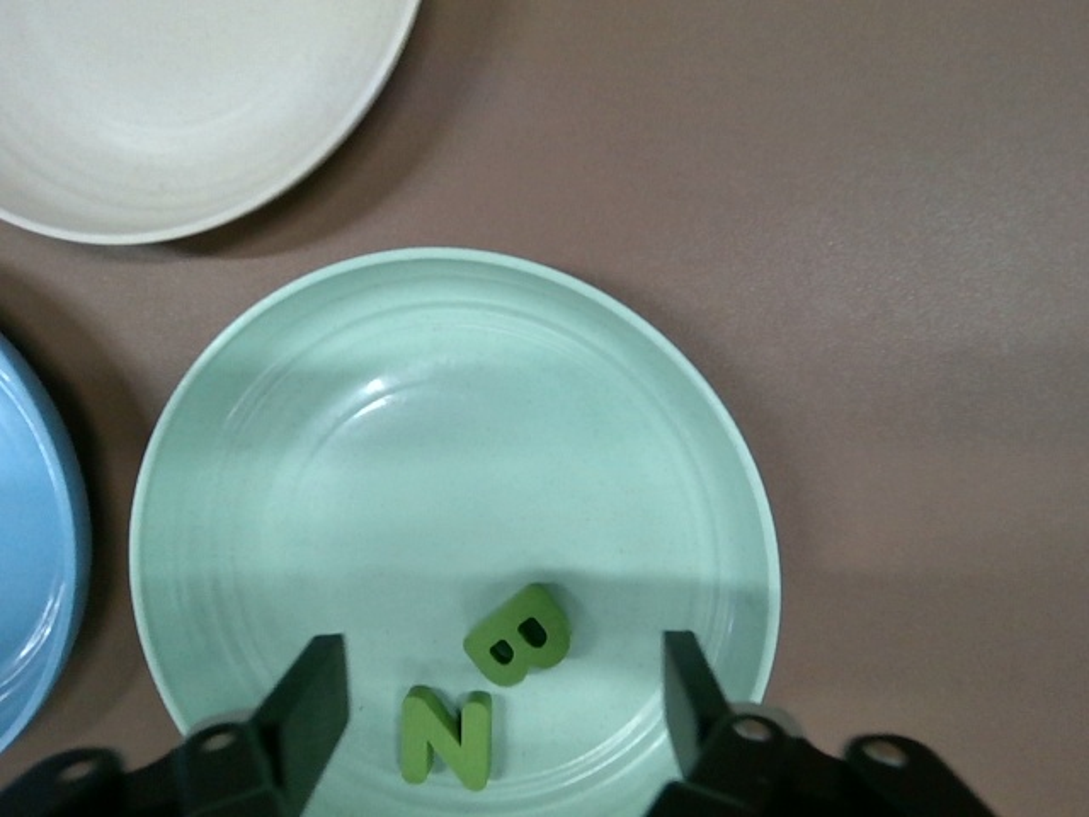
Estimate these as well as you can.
the green letter located at (x=528, y=634) width (m) = 0.023
the mint green plate located at (x=429, y=433) to the green letter located at (x=528, y=634) straight line (m) = 0.073
